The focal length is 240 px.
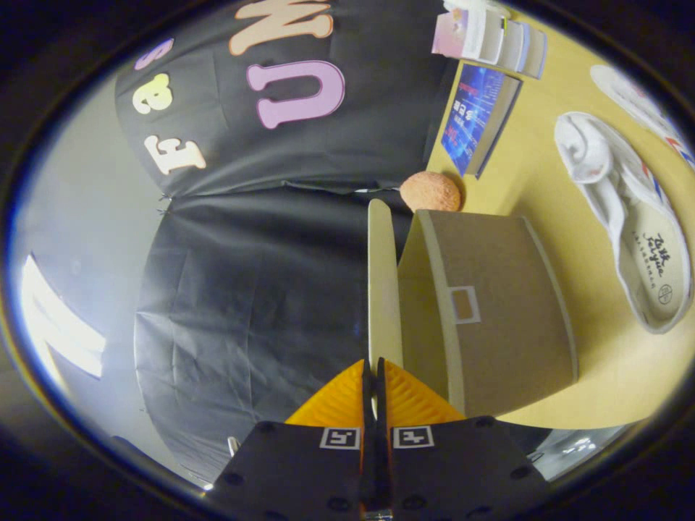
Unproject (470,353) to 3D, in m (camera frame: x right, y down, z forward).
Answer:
(0.094, 0.084, 0.155)

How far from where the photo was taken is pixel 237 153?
797 millimetres

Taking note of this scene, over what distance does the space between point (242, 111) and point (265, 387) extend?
106.2 cm

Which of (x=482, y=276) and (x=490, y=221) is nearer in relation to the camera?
(x=482, y=276)

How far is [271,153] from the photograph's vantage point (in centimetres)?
80.6

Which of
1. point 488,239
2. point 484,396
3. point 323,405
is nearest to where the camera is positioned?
point 323,405

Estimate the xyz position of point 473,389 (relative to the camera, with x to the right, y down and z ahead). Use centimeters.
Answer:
(9.3, 11.4, 13.7)

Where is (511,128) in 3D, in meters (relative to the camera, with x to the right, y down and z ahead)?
(0.249, -0.250, 0.253)

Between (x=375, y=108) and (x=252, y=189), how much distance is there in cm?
63.6

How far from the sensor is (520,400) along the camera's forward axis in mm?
124

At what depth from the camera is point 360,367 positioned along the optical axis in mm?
129

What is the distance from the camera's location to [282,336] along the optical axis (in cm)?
69.7

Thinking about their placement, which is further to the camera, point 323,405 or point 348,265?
point 348,265

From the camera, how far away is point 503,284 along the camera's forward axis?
0.19m

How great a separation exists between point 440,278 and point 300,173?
0.85 meters

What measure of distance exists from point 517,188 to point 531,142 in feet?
0.29

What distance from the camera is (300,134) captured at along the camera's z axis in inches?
28.85

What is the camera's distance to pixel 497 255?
20.7cm

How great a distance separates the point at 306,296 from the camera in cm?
75.8

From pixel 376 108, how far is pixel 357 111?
0.211ft

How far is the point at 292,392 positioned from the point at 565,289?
0.74 meters

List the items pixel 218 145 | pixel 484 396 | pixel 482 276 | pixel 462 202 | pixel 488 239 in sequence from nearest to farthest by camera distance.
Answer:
pixel 484 396 → pixel 482 276 → pixel 488 239 → pixel 462 202 → pixel 218 145

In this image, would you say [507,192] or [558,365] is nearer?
[558,365]
